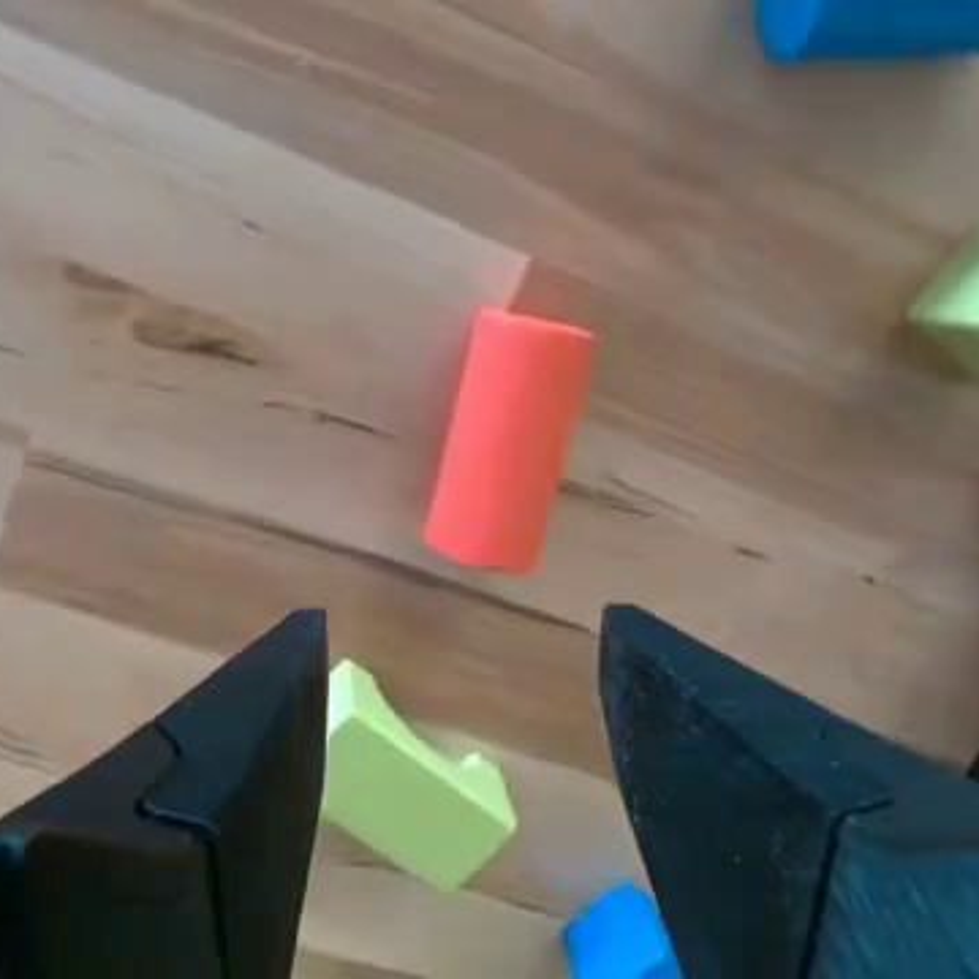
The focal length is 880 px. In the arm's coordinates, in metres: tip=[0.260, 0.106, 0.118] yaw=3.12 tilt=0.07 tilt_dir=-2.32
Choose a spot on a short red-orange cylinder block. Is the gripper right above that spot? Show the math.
Short red-orange cylinder block: at (526, 371)
Where the gripper would land: (402, 414)
Gap right in the image ≈ 0.027 m
Gap up in the image ≈ 0.016 m
Image right, in the arm's axes = (cos(yaw), sin(yaw)) = (cos(3.12), sin(3.12)) = (-1.000, 0.022)
Image up, in the arm's axes = (-sin(yaw), cos(yaw)) = (-0.022, -1.000)
Move = gap right × image right + gap up × image up = 0.027 × (-1.000, 0.022) + 0.016 × (-0.022, -1.000) = (-0.027, -0.015) m
New position = tip + move = (0.260, 0.106) + (-0.027, -0.015) = (0.233, 0.091) m
Length of the move = √((-0.027)² + (-0.015)²) = 0.031 m
Lined up (within 0.02 m)? 0.031 ≥ 0.02, so no
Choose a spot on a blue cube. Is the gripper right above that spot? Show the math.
Blue cube: at (618, 934)
Where the gripper would land: (402, 414)
Gap right in the image ≈ 0.068 m
Gap up in the image ≈ -0.163 m
Image right, in the arm's axes = (cos(yaw), sin(yaw)) = (cos(3.12), sin(3.12)) = (-1.000, 0.022)
Image up, in the arm's axes = (-sin(yaw), cos(yaw)) = (-0.022, -1.000)
Move = gap right × image right + gap up × image up = 0.068 × (-1.000, 0.022) + (-0.163) × (-0.022, -1.000) = (-0.064, 0.164) m
New position = tip + move = (0.260, 0.106) + (-0.064, 0.164) = (0.196, 0.270) m
Length of the move = √((-0.064)² + 0.164²) = 0.176 m
Lined up (within 0.02 m)? 0.176 ≥ 0.02, so no
